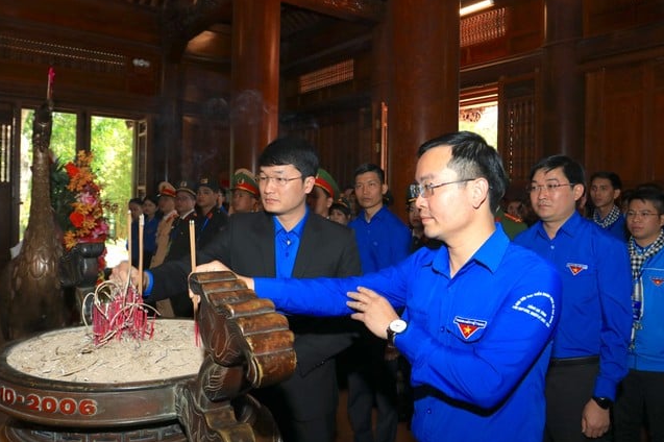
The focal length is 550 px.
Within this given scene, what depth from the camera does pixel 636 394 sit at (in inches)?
107

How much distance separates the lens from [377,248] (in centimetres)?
355

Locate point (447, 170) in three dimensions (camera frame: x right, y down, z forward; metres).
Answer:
(0.28, -0.12, 1.30)

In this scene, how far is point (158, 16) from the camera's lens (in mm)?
8896

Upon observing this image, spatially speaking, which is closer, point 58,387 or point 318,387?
point 58,387

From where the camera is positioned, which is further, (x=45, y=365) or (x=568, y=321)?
(x=568, y=321)

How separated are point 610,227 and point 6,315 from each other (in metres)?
4.20

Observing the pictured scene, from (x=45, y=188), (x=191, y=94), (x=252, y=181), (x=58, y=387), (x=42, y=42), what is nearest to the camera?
(x=58, y=387)

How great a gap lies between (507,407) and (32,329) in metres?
2.37

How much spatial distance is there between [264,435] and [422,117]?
1900mm

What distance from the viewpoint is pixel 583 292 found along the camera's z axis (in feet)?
6.82

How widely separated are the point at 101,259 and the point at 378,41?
566 centimetres

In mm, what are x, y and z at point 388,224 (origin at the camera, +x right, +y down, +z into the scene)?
(365, 24, 3533)

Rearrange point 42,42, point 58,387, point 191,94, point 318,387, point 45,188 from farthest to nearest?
point 191,94 > point 42,42 > point 45,188 > point 318,387 > point 58,387

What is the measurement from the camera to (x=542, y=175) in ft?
7.36

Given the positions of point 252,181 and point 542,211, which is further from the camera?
point 252,181

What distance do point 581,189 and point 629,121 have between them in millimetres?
4841

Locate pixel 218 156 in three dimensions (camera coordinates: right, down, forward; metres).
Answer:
(-2.09, -1.18, 10.04)

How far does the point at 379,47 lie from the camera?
25.3 ft

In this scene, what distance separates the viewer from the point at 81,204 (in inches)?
123

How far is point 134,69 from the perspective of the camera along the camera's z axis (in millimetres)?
8795

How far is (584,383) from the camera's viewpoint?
2.08 metres

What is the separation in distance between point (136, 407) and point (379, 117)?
6624 millimetres
